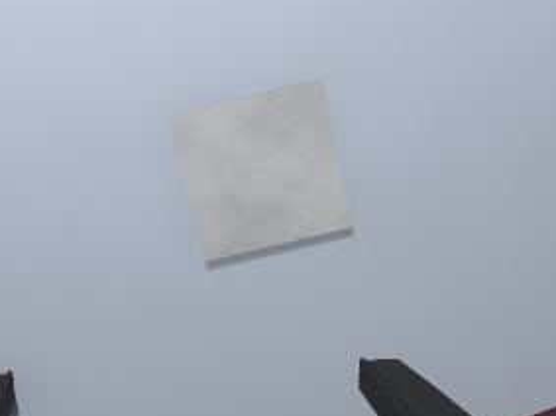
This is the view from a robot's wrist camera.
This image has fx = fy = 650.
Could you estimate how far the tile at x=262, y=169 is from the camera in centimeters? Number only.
43.7

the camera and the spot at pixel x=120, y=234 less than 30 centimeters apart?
no

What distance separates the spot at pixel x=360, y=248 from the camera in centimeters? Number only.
46.4

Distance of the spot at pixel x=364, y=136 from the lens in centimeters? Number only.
44.8

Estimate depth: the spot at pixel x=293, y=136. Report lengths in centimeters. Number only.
43.6

